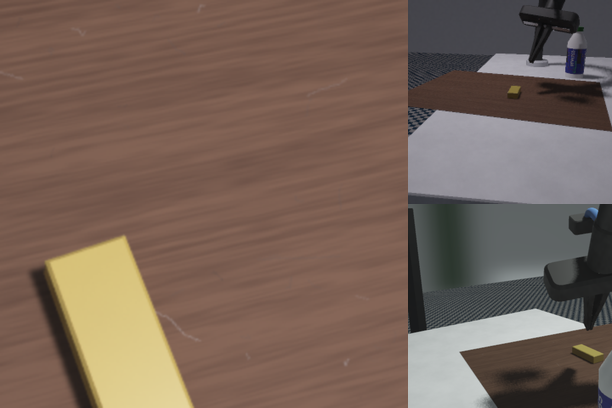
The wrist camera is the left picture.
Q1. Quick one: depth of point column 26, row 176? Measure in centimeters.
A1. Somewhere near 26.4 centimeters.

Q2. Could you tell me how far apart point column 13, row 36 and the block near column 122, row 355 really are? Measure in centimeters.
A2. Close to 12.1 centimeters.

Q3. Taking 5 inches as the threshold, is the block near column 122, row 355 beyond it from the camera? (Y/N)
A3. Y.

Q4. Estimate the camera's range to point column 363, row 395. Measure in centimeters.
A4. 25.7 centimeters.

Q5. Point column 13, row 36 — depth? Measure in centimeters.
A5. Its depth is about 28.3 centimeters.

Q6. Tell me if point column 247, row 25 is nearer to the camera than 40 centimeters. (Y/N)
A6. Y.

